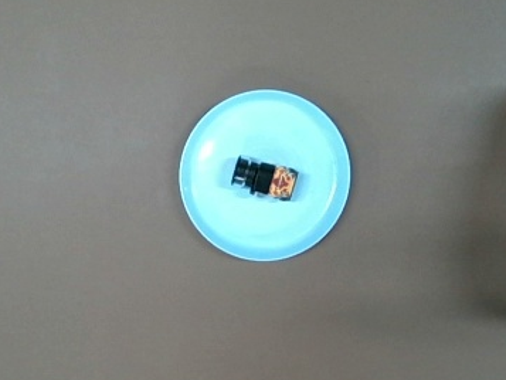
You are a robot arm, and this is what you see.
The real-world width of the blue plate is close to 188 mm.
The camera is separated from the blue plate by 605 mm.
